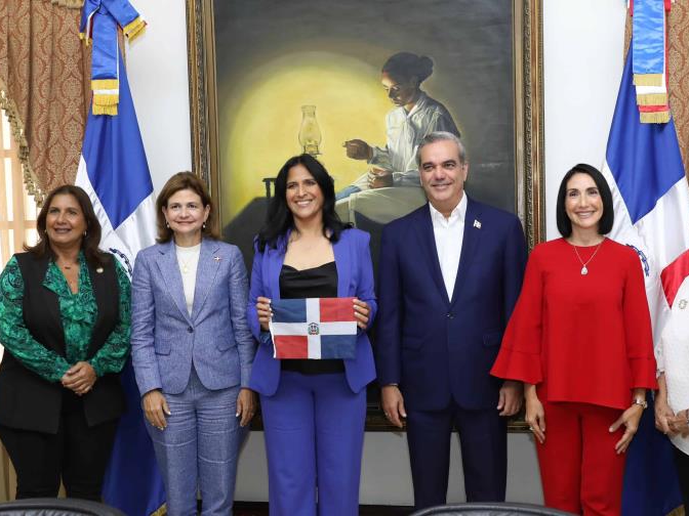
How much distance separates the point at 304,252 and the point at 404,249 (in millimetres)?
386

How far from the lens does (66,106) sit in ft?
11.6

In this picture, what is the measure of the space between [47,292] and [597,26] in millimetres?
2731

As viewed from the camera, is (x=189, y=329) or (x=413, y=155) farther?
(x=413, y=155)

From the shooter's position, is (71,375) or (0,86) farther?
(0,86)

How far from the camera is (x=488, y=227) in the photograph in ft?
8.63

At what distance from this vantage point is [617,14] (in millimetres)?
3245

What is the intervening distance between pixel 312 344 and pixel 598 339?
3.30 ft

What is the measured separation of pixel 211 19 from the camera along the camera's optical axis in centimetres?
354

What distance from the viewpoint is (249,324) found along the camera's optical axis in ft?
8.74

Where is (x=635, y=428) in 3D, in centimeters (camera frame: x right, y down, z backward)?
(102, 60, -237)

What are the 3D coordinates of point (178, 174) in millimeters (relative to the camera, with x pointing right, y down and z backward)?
(-646, -327, -2740)

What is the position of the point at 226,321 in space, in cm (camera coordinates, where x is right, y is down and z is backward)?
(-46, 25, -269)

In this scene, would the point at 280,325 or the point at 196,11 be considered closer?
the point at 280,325

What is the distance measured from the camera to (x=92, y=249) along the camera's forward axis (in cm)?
287

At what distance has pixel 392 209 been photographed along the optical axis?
342 cm

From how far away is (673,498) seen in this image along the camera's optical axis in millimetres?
3045

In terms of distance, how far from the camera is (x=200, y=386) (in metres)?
2.65

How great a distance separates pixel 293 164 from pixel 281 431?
1.02 metres

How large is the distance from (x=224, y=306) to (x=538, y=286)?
3.90 feet

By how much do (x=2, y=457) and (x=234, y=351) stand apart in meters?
1.78
